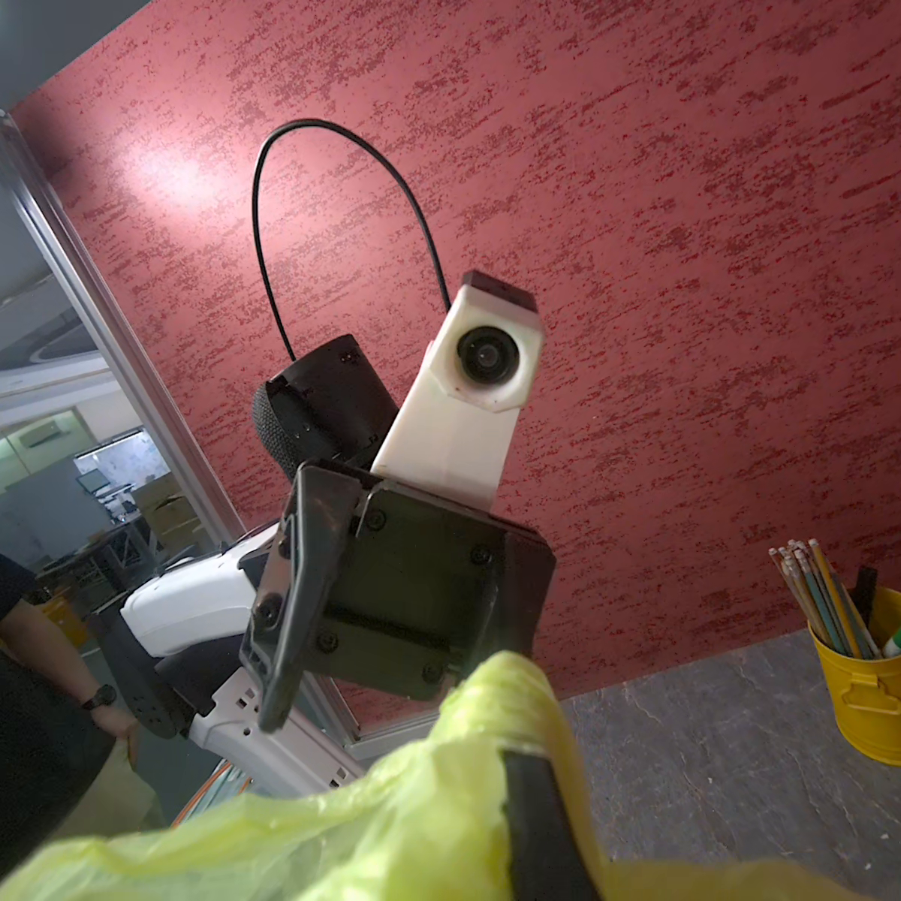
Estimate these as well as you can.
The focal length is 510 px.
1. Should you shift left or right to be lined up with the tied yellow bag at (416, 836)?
left
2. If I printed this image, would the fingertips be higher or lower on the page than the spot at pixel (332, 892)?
higher
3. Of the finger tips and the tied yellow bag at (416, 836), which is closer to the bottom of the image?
the tied yellow bag at (416, 836)
